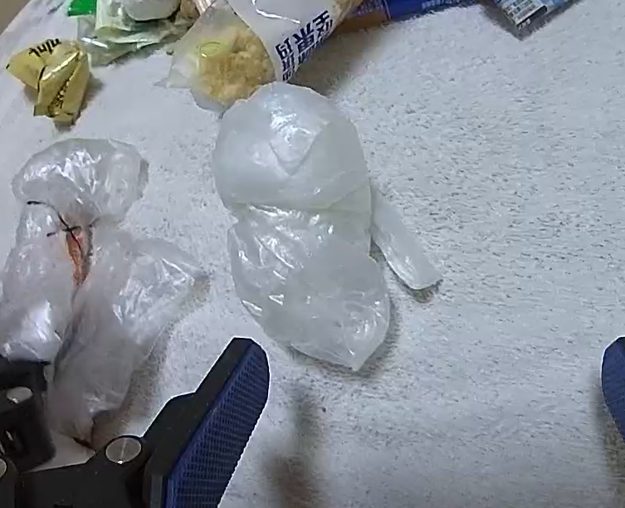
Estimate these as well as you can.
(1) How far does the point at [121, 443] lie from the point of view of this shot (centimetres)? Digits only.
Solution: 8.6
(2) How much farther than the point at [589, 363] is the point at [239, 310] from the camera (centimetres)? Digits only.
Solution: 4.6
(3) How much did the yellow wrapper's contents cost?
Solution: Can't tell from the photo.
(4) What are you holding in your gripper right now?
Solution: Nothing; the gripper is open and there is nothing between its jaws.
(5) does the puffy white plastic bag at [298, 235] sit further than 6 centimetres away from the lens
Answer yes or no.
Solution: yes
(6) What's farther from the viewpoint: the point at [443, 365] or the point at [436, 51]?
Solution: point at [436, 51]
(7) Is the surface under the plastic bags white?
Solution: Yes, the bags are lying on a white, textured surface.
